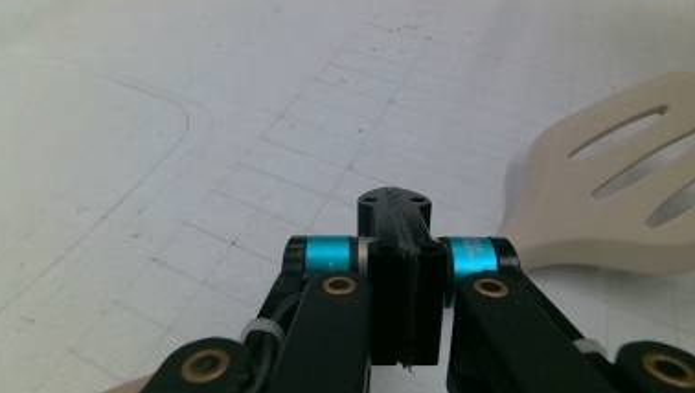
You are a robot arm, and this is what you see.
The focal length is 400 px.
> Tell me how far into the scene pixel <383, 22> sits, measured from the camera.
28.6 centimeters
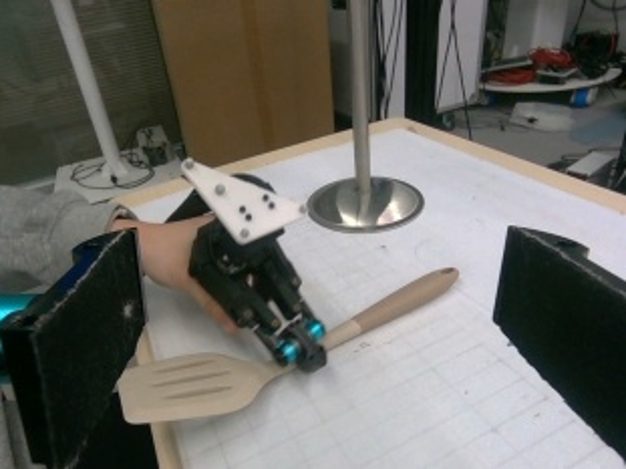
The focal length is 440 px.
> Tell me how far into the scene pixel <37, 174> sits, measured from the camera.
248.9 centimeters
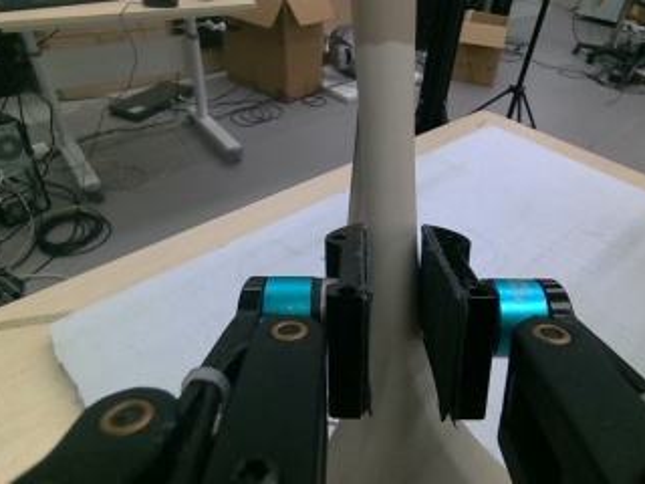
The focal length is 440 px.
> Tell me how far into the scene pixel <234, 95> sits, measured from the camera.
247.6 centimeters
